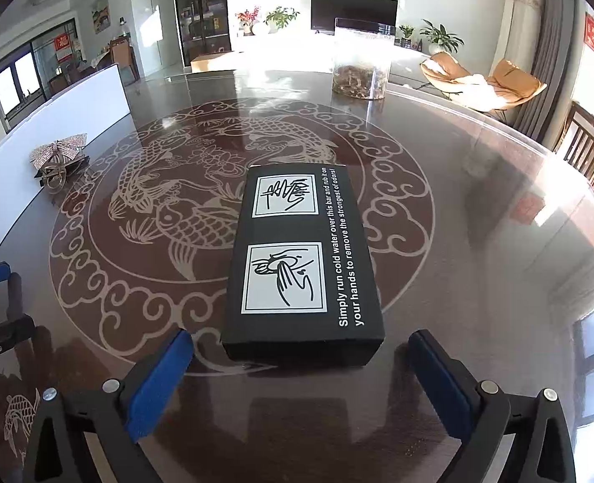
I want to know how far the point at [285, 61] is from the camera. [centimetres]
235.0 cm

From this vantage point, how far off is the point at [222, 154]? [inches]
8.5 in

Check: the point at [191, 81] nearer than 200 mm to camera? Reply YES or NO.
NO

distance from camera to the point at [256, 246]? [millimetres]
111 mm

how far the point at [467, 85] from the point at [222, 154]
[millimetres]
1657 mm

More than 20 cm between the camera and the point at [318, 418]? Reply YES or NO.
NO

